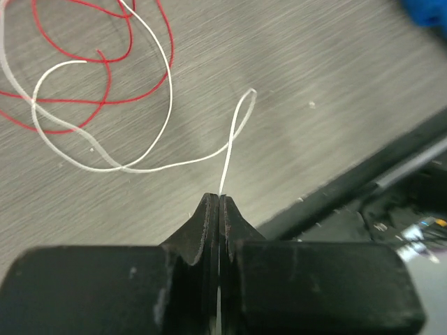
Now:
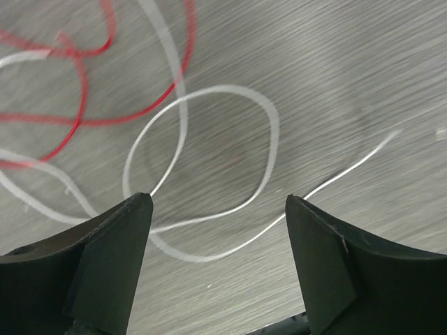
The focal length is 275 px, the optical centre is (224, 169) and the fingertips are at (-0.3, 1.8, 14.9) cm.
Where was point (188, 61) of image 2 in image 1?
[171, 65]
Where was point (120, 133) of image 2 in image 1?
[129, 109]
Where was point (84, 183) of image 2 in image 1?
[104, 144]
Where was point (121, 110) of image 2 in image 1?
[131, 94]
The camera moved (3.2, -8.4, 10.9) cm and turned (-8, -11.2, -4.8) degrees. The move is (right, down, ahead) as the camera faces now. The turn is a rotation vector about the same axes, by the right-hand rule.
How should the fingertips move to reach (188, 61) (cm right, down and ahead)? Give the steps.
In image 1: (171, 65)
Lens distortion: small
Without the rotation = (171, 65) rotated by (8, 11.2, 4.8) degrees = (235, 18)
Disparity in x = 235 - 188 = 47 px
Pixels from centre = 235 - 224 = 11 px
Depth = (focal length * move right - pixels from centre * move ahead) / disparity = (275 * 3.2 - 11 * 10.9) / 47 = (880 - 119.9) / 47 = 760.1 / 47 = 16.2 cm
Right of the camera = (x - centre x) * depth / focal length = (188 - 224) * 16.2 / 275 = -2.1 cm
Down from the camera = (y - centre y) * depth / focal length = (61 - 169) * 16.2 / 275 = -6.4 cm
Offset = (right, down, depth) - fingertips = (-2.1, -6.4, 16.2) - (-0.3, 1.8, 14.9) = (-1.8, -8.2, 1.3) cm
Would closing now pinch that exact spot? no
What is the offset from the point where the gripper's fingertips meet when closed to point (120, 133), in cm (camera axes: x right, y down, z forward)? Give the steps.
In image 1: (129, 109)
Lens distortion: small
Without the rotation = (129, 109) rotated by (8, 11.2, 4.8) degrees = (190, 65)
Disparity in x = 190 - 120 = 70 px
Pixels from centre = 190 - 224 = -34 px
Depth = (focal length * move right - pixels from centre * move ahead) / disparity = (275 * 3.2 - (-34) * 10.9) / 70 = (880 - (-370.6)) / 70 = 1250.6 / 70 = 17.9 cm
Right of the camera = (x - centre x) * depth / focal length = (120 - 224) * 17.9 / 275 = -6.8 cm
Down from the camera = (y - centre y) * depth / focal length = (133 - 169) * 17.9 / 275 = -2.3 cm
Offset = (right, down, depth) - fingertips = (-6.8, -2.3, 17.9) - (-0.3, 1.8, 14.9) = (-6.5, -4.1, 3.0) cm
Would closing now pinch that exact spot? no
